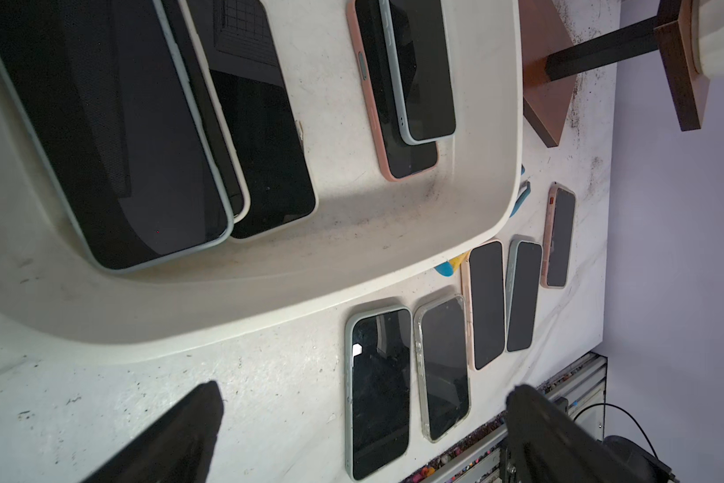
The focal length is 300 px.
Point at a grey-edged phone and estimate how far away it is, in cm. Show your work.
Location: (526, 251)
Opposite edges: (516, 350), (526, 240)
Span in pixels = sqrt((526 - 516)**2 + (350 - 240)**2) = 110 px
Real span ~ 15.1 cm
Depth = focal length * real span / span in pixels = 300 * 15.1 / 110 = 41.2 cm
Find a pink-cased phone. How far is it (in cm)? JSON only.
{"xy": [361, 58], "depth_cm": 26.2}
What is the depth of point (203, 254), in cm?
20.3
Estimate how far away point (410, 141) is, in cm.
28.6
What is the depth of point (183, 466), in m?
0.080
